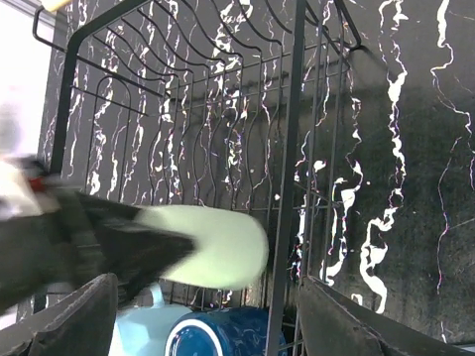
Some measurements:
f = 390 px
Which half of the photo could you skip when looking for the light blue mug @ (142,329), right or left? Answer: Right.
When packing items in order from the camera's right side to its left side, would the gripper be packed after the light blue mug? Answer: No.
